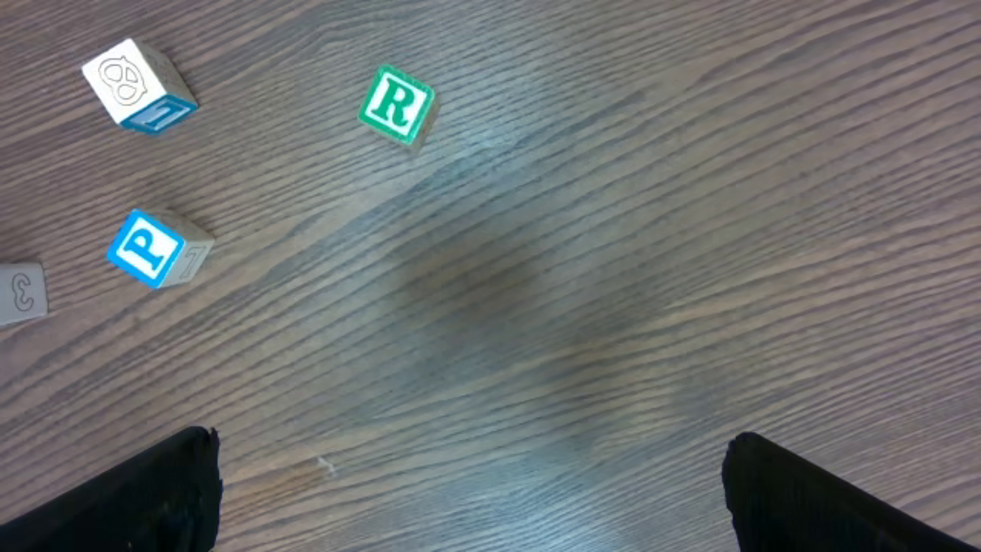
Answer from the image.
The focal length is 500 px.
[INFO] gripper tip distance to the white-faced cube at x=134, y=78: 0.250 metres.
